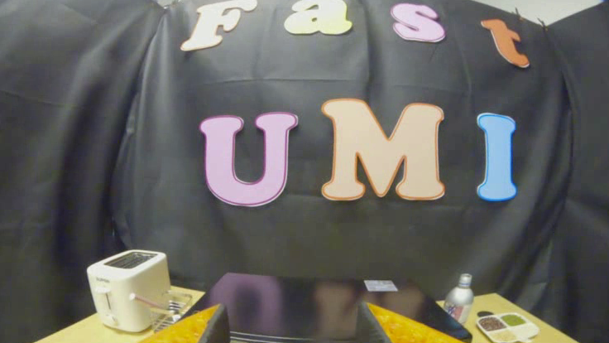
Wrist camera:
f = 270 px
What's the distance from my viewpoint to the point at (209, 272)?
(A) 75.3 centimeters (B) 49.5 centimeters (C) 32.5 centimeters (D) 21.4 centimeters
-> A
What's the distance from my viewpoint to the point at (328, 186)?
(A) 73.7 centimeters (B) 143.8 centimeters
-> A
What's the distance from my viewpoint to the point at (123, 171)?
(A) 154.2 centimeters (B) 291.4 centimeters (C) 43.2 centimeters (D) 81.6 centimeters
-> D
What's the distance from my viewpoint to the point at (313, 54)?
(A) 80.0 centimeters (B) 42.2 centimeters (C) 22.2 centimeters
-> A
What's the distance from my viewpoint to the point at (69, 170)?
(A) 33.7 centimeters (B) 59.4 centimeters (C) 10.8 centimeters (D) 19.1 centimeters
-> B
What's the distance from my viewpoint to the point at (476, 263)?
(A) 30.9 centimeters (B) 67.0 centimeters
-> B
Based on this photo, what's the distance between the point at (476, 263) and the point at (69, 170)?
(A) 255.3 centimeters (B) 503.7 centimeters (C) 993.7 centimeters (D) 129.4 centimeters
-> D
Estimate the camera's range to the point at (427, 152).
(A) 138.7 centimeters (B) 268.6 centimeters (C) 71.6 centimeters
-> C
